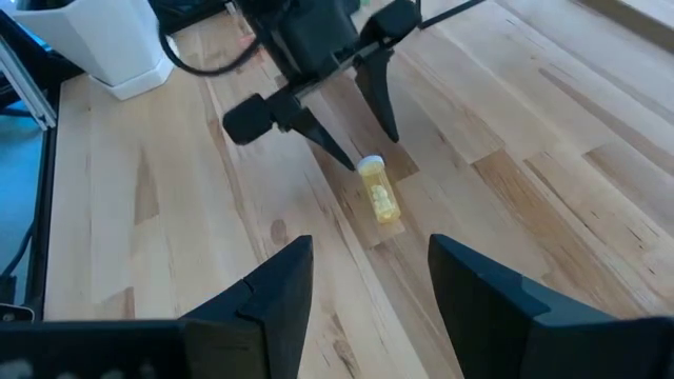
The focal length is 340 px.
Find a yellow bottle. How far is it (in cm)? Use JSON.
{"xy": [371, 164], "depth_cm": 33.4}
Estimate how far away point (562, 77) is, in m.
0.370
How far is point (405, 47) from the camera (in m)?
0.442
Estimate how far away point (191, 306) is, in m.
0.315
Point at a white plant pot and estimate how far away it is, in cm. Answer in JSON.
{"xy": [99, 31], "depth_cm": 41.2}
